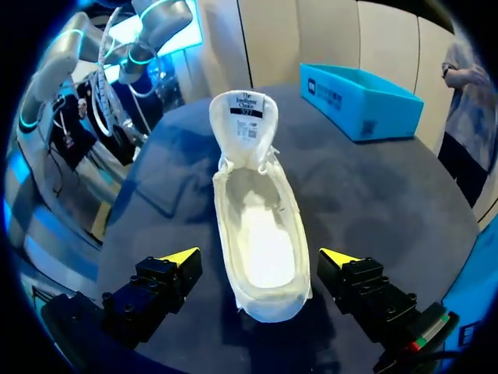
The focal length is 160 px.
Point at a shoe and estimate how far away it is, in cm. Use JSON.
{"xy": [260, 225], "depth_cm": 22.0}
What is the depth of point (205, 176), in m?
0.32
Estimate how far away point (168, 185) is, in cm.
32.3
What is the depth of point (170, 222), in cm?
26.0
